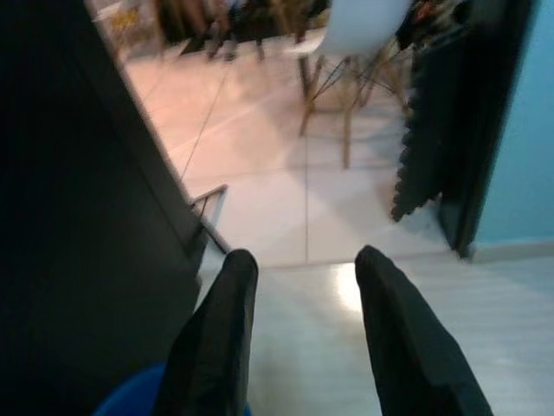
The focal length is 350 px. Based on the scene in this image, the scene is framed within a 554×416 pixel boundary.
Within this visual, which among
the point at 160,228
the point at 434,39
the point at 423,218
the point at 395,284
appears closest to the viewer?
the point at 395,284

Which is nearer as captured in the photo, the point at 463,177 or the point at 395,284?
the point at 395,284

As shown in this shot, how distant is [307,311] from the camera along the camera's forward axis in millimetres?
951

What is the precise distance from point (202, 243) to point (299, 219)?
13.30 inches

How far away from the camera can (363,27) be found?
3.522 ft

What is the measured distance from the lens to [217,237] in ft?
3.84

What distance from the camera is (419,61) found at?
2.462 ft

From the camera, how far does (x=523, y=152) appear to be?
730 mm

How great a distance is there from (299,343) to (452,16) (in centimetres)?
91.6

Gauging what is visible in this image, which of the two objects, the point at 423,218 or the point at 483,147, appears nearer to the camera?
the point at 483,147

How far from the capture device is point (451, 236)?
100.1 cm

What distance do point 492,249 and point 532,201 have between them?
0.17 m

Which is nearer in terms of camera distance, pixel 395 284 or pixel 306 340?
pixel 395 284

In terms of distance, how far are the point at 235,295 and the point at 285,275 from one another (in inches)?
39.18

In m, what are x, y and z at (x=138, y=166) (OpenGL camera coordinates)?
(-0.338, 0.093, -0.826)

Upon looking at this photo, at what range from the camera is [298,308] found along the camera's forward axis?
96.2 cm

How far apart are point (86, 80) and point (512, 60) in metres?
0.79

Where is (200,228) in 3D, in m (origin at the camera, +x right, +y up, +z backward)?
(-0.267, -0.072, -1.161)

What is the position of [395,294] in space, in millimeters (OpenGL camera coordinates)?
(26, -20, -79)

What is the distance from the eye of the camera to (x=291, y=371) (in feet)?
2.77

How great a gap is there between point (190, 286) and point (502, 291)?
2.745 feet

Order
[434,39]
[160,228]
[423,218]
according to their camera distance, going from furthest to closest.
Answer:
[423,218]
[160,228]
[434,39]

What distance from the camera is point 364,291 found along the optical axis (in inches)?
3.86
